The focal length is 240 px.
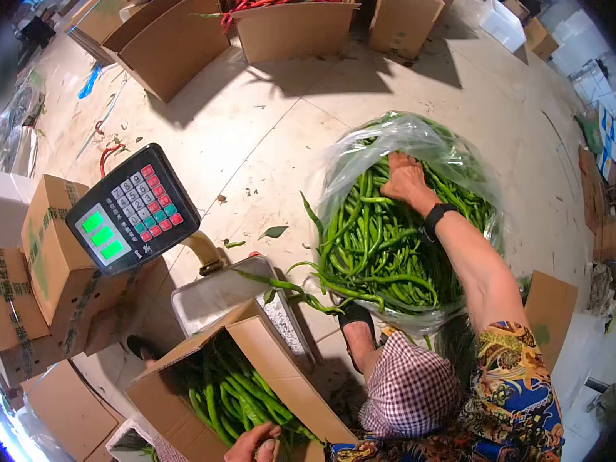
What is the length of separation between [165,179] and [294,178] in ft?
1.343

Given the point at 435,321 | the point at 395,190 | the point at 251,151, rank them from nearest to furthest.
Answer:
the point at 395,190 < the point at 435,321 < the point at 251,151

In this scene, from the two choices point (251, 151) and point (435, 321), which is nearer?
point (435, 321)

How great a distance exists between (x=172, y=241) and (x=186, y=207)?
65 millimetres

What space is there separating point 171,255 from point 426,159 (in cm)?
74.6

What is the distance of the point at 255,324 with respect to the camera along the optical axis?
0.280 metres

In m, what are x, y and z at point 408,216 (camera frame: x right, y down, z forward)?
(0.216, -0.032, 0.476)

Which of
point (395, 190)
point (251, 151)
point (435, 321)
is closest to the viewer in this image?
point (395, 190)

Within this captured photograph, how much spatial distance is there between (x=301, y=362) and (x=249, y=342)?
11.05 inches

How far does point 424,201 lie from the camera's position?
0.368 m

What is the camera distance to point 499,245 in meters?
0.433

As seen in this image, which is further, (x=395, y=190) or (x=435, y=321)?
(x=435, y=321)

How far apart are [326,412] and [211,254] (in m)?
0.465

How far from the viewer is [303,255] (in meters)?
0.629

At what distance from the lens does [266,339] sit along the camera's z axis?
0.279 m

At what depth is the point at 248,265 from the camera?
1.778ft

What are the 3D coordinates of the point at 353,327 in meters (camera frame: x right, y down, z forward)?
(0.121, 0.252, 0.575)

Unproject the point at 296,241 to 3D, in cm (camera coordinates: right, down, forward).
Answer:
(-3.0, 2.8, 63.7)

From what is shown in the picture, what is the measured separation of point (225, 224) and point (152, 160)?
38.1 cm

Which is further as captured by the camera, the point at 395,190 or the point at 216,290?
the point at 216,290

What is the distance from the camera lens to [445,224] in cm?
31.7

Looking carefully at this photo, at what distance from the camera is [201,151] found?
2.125ft

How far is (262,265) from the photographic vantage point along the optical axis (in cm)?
54.6
